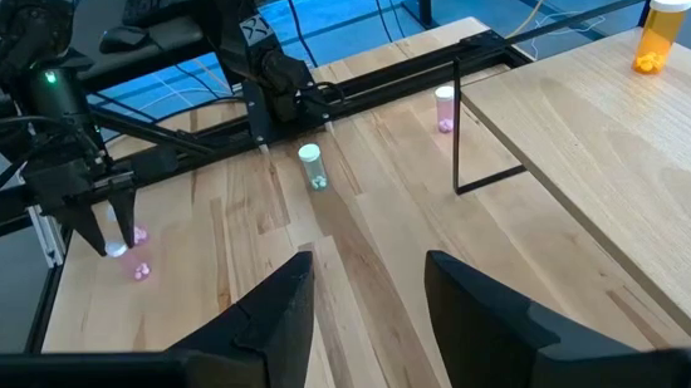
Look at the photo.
Is the surface at (84, 221) set back farther from the camera than the surface at (230, 324)? Write 1 for yes and 0 for no.

1

What depth would a depth sensor at the camera report for the surface at (449, 234)? No need to be exact.

Approx. 46 cm.

Estimate the real-world distance between the surface at (449, 234) and the surface at (527, 177). No need to be exact.

Approx. 13 cm.

Please tell me the depth of the surface at (586, 278) as seen from the camera. No need to be exact.

Approx. 39 cm.

What's the range from the camera to the surface at (457, 317)? No need to be exact.

Approx. 8 cm.

